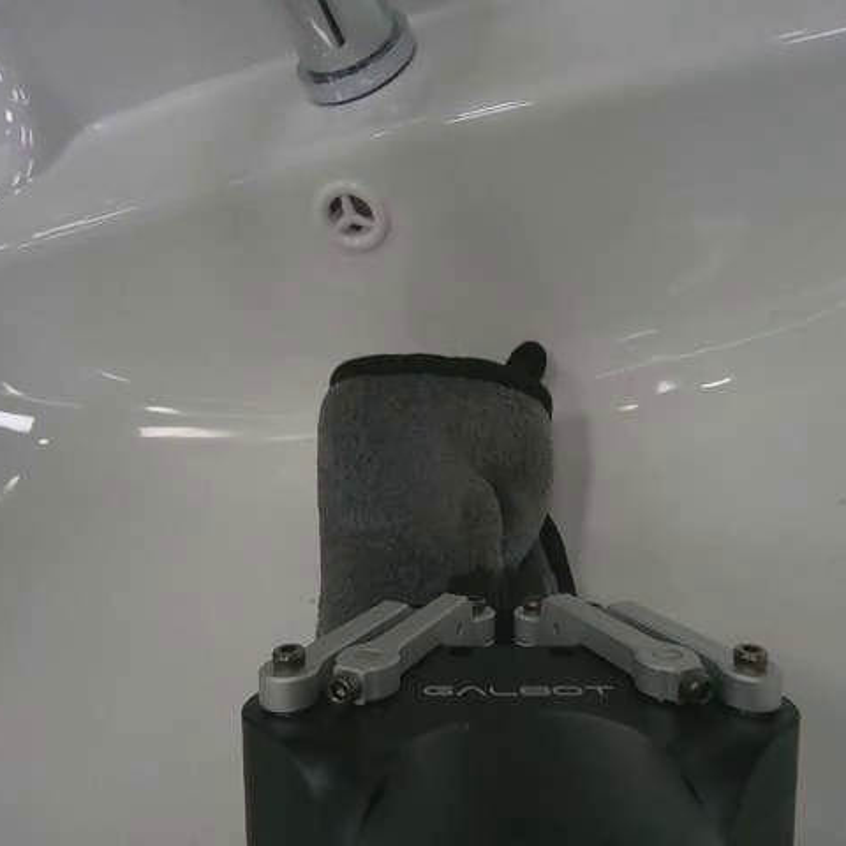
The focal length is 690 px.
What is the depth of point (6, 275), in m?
0.324
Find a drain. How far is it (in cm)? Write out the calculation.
Position in the image: (353, 215)
Endpoints: (333, 184), (372, 247)
Apparent span = √((372 − 333)² + (247 − 184)²) = 74 px
Real span ≈ 2.7 cm
Distance = focal length × real span ÷ apparent span = 690 × 2.7 ÷ 74 = 25.2 cm
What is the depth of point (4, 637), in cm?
32.4
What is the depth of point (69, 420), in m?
0.343
